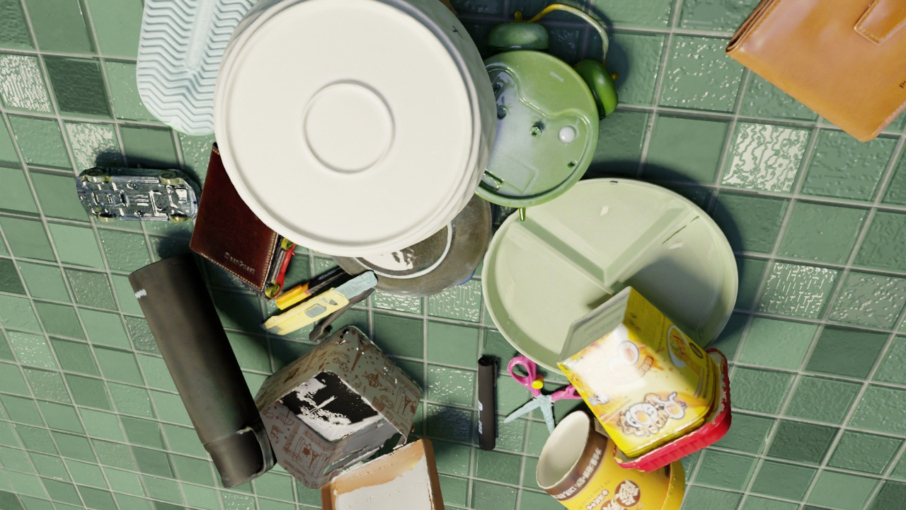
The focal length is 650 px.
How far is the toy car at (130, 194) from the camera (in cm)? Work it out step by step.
Edges: (77, 192), (200, 196)
True size ~ 12.4 cm
Size in the image = sqrt((200 - 77)**2 + (196 - 192)**2) = 123 px
Distance from the camera = focal length * true size / size in the image = 650 * 12.4 / 123 = 65.5 cm
